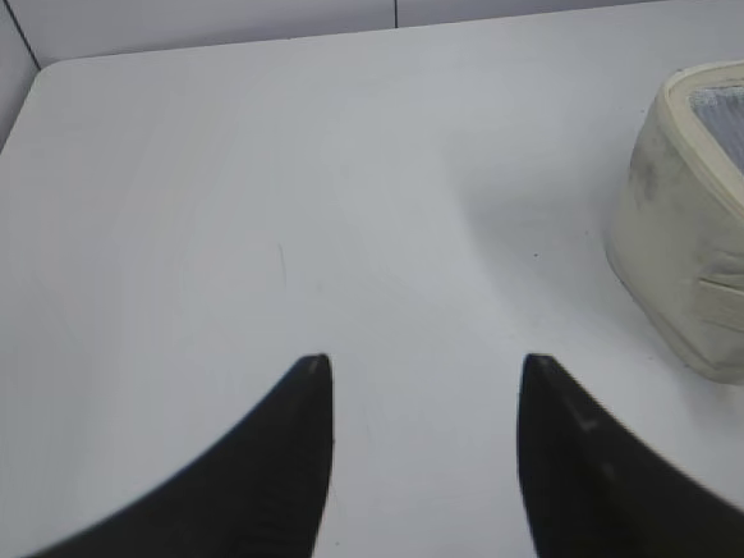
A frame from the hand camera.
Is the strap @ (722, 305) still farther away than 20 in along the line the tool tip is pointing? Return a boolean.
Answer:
False
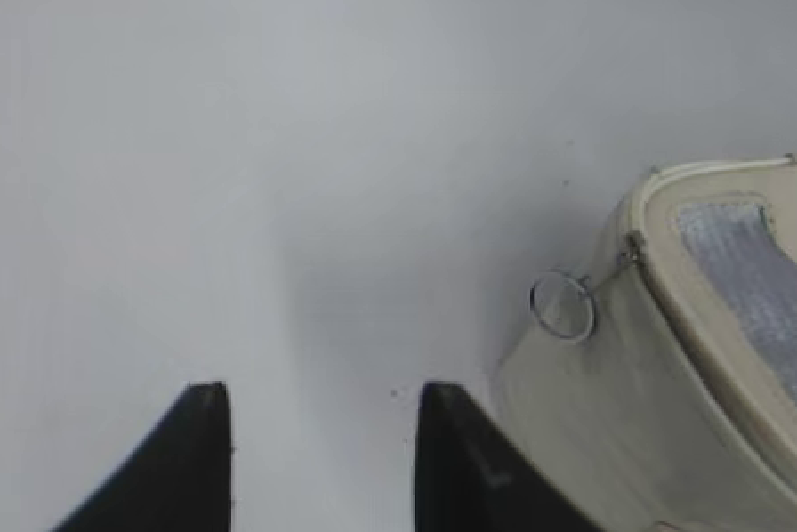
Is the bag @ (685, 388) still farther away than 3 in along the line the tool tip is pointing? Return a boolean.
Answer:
True
